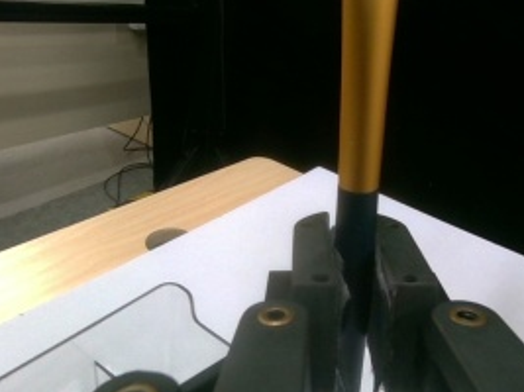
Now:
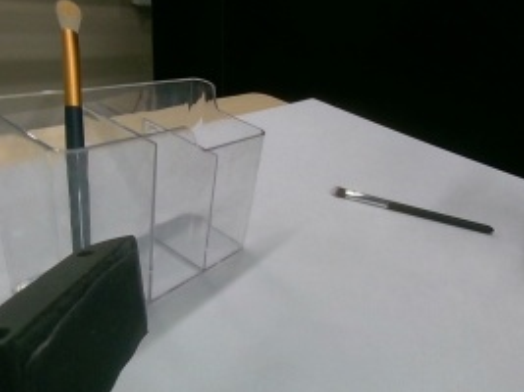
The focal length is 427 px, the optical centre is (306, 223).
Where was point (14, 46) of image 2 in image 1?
[6, 81]
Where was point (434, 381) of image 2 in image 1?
out of view
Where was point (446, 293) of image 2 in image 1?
out of view
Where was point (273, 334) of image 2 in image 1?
out of view
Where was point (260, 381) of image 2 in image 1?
out of view
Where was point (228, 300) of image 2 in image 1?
out of view
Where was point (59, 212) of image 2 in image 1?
out of view
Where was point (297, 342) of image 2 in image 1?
out of view
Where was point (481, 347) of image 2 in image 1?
out of view
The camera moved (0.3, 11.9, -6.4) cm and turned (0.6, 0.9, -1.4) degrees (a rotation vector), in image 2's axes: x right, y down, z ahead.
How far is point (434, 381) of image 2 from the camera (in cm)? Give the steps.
Match in image 1: out of view, so can't triangulate
Depth ~ 23.1 cm
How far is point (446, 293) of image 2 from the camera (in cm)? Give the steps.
Match in image 1: out of view, so can't triangulate
Depth ~ 30.4 cm
